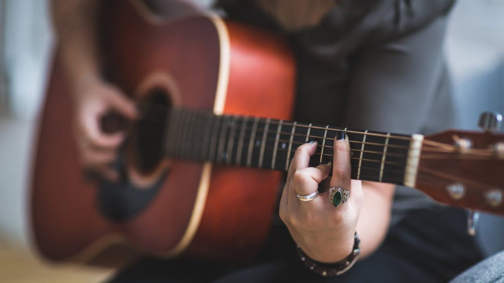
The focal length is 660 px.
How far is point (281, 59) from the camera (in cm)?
92.9
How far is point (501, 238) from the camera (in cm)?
81.4
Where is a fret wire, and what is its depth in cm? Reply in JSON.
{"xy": [264, 143], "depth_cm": 73.6}
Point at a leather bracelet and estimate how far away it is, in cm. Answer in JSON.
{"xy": [331, 266], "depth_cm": 71.5}
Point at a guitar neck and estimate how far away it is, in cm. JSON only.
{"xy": [285, 141], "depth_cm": 69.6}
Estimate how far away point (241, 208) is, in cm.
90.2
